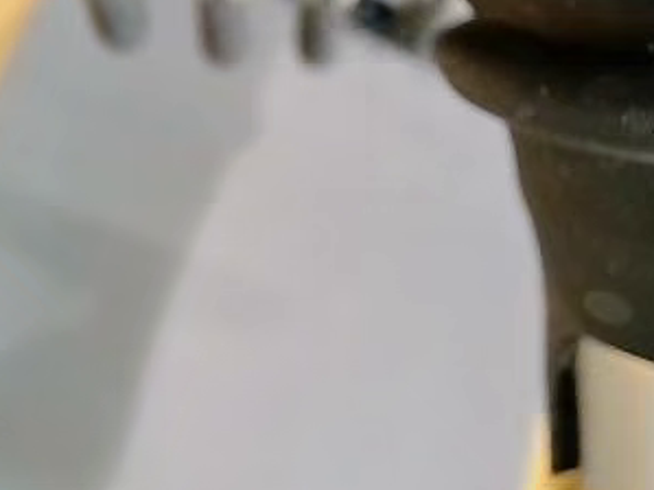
**Question:** Estimate the distance from the camera to the spot at pixel (652,473).
**Answer:** That's 7.3 cm.

**Question:** Which one is farther, camera-wise: the spot at pixel (589,447) or the spot at pixel (652,141)?
**Answer:** The more distant is the spot at pixel (589,447).

**Question:** Quick one: depth of the spot at pixel (613,189)?
**Answer:** Depth: 6.3 cm.

**Question:** Which one's nearer, the spot at pixel (547,375) or the spot at pixel (569,99)?
**Answer:** Pretty sure it's the spot at pixel (569,99).

**Question:** Next, the distance between the spot at pixel (613,189) and the spot at pixel (547,375).
**Answer:** They're about 2.9 cm apart.

